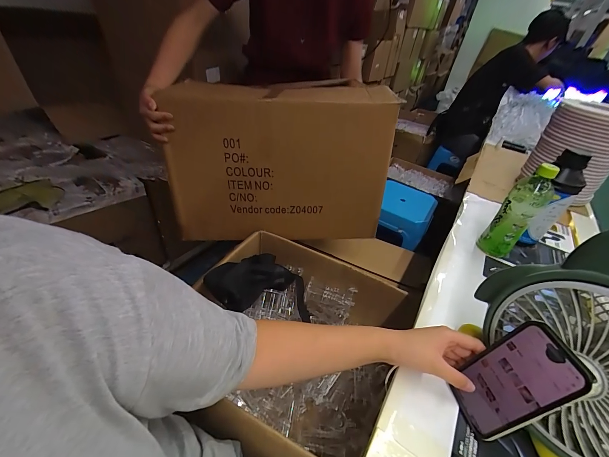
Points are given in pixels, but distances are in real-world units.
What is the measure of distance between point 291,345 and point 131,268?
22.1 centimetres

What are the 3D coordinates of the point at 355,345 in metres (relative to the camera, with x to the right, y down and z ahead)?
(0.067, 0.156, 0.371)

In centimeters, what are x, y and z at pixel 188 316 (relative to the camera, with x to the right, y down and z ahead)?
(-11.8, 8.8, 28.0)

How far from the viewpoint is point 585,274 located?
284 mm

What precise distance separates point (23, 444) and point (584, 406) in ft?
1.524

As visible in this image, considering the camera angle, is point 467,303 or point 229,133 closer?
point 467,303

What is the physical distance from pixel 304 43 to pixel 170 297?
896 mm

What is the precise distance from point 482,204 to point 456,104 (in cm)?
116.6

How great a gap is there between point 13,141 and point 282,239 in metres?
1.345

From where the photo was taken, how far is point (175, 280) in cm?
28.4

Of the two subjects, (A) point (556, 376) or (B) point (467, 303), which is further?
(B) point (467, 303)

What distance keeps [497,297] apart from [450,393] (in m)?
0.143

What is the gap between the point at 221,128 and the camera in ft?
2.361

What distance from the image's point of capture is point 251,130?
739mm

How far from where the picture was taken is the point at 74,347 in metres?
0.169

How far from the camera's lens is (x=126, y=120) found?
5.617ft

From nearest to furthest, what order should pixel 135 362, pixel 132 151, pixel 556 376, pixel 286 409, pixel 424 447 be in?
pixel 135 362
pixel 556 376
pixel 424 447
pixel 286 409
pixel 132 151

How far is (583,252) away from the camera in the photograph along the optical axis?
0.978ft

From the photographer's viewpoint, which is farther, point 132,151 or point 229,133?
point 132,151

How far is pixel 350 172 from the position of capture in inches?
36.49

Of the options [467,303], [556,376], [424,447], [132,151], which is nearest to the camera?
[556,376]

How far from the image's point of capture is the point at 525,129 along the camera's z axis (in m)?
1.172

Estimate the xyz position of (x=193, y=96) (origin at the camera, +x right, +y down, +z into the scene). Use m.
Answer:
(-0.267, -0.318, 0.665)
